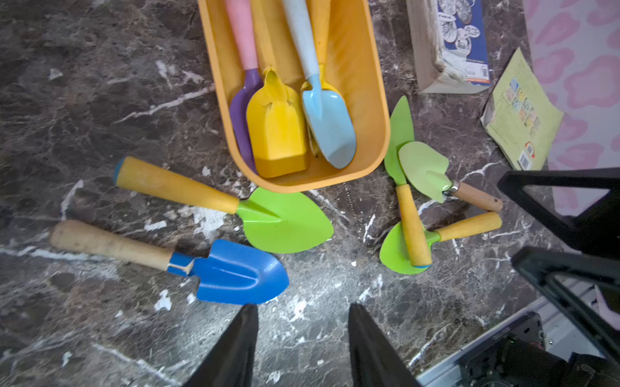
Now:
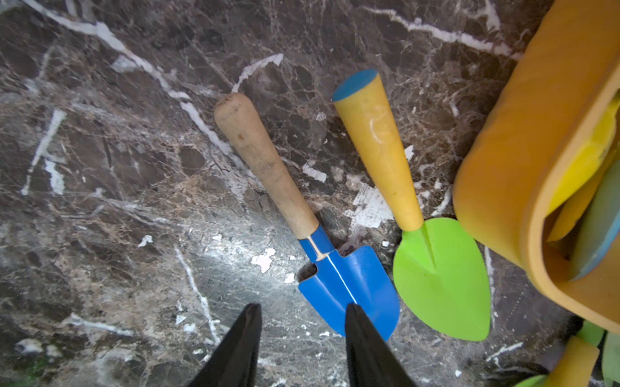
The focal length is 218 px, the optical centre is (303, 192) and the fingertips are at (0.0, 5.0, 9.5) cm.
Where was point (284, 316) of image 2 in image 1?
[207, 325]
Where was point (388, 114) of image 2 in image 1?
[150, 170]
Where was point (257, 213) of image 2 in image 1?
[135, 277]
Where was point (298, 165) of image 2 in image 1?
[141, 229]
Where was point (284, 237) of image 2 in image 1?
[166, 276]
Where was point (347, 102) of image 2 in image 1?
[120, 182]
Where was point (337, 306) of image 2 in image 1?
[236, 289]
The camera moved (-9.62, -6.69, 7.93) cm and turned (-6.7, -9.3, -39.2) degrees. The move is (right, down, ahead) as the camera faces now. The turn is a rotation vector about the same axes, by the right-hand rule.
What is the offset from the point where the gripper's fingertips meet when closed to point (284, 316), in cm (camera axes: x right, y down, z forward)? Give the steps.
Match in image 1: (207, 325)
Lens distortion: small
Without the rotation = (207, 325) rotated by (6.7, 9.3, 39.2) degrees = (201, 218)
Parallax in y = 218 − 316 = -98 px
Pixels from centre = 218 − 192 = 26 px
Depth = (focal length × move down − pixels from centre × move ahead) ÷ parallax = (218 × (-6.69) − 26 × 7.93) ÷ (-98) = (-1458.42 − 206.18) ÷ (-98) = -1664.6 ÷ (-98) = 17.0 cm
Right of the camera ≈ -1.5 cm
Down from the camera ≈ 9.1 cm
From the fingertips = (right, down, depth) − fingertips = (-1.5, 9.1, 17.0) − (0.0, 5.0, 9.5) = (-1.5, 4.1, 7.5) cm
If I closed now, would that point be between the fingertips? no
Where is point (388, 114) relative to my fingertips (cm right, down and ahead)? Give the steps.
Match in image 1: (150, 170)
Lens distortion: small
Without the rotation = (150, 170) rotated by (6.7, 9.3, 39.2) degrees = (243, 71)
Parallax in x = 243 − 388 = -145 px
Pixels from centre = 243 − 303 = -60 px
Depth = (focal length × move right − pixels from centre × move ahead) ÷ parallax = (218 × (-9.62) − (-60) × 7.93) ÷ (-145) = (-2097.16 − (-475.8)) ÷ (-145) = -1621.36 ÷ (-145) = 11.2 cm
Right of the camera ≈ 4.4 cm
Down from the camera ≈ -3.8 cm
From the fingertips = (right, down, depth) − fingertips = (4.4, -3.8, 11.2) − (0.0, 5.0, 9.5) = (4.4, -8.8, 1.7) cm
If I closed now, would that point be between the fingertips? no
